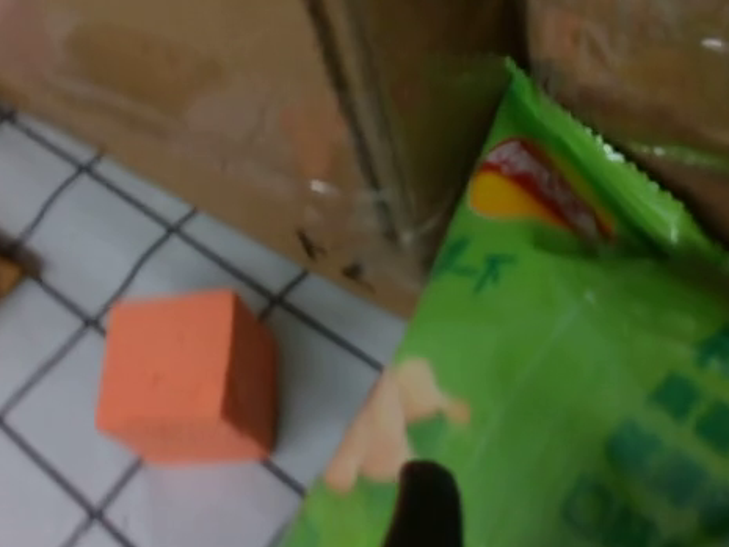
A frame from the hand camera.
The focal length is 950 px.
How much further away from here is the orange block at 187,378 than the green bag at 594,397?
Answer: approx. 72 millimetres
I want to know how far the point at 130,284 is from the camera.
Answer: approx. 303 millimetres
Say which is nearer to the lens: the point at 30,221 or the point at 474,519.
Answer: the point at 474,519
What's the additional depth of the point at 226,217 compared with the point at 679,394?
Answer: approx. 125 millimetres
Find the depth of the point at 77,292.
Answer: approx. 306 millimetres
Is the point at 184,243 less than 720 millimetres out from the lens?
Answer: yes
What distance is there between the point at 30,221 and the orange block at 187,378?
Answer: approx. 117 millimetres
